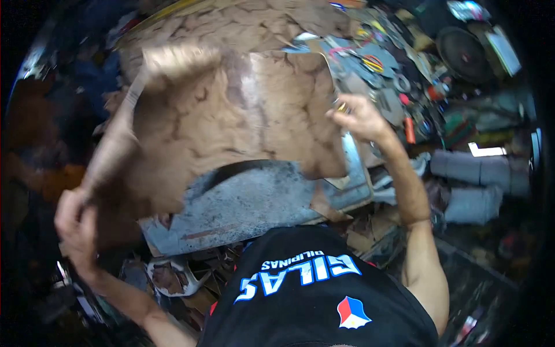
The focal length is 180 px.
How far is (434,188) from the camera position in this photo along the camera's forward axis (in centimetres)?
114.8

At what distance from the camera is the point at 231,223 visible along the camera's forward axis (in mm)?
540

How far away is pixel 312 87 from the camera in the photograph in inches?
12.39

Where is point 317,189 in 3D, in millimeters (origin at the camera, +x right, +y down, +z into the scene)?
(140, 48, 537)

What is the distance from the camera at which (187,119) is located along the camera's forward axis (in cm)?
33.4

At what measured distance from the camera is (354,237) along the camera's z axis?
4.634 ft

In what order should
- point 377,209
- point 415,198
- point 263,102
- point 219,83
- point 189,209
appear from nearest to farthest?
point 415,198 < point 219,83 < point 263,102 < point 189,209 < point 377,209

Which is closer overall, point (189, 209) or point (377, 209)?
point (189, 209)

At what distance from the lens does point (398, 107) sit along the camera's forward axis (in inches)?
21.14

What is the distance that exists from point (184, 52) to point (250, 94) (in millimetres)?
209

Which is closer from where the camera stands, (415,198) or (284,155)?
(415,198)

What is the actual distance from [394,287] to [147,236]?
75.0cm

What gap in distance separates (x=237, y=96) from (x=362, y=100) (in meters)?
0.289

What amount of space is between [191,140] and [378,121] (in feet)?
1.241

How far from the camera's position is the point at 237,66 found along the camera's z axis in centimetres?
37.5

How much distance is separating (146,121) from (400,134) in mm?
838

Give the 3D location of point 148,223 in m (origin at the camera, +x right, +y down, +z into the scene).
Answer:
(-0.467, 0.185, 0.530)

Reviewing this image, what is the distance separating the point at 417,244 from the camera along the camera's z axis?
0.700 feet

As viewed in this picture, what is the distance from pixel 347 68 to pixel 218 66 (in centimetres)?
52.7

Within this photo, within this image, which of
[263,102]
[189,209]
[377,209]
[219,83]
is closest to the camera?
[219,83]

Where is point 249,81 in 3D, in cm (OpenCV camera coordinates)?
(-5.6, -22.9, 39.9)

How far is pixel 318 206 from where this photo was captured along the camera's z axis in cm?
53.3

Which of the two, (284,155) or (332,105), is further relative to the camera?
(284,155)
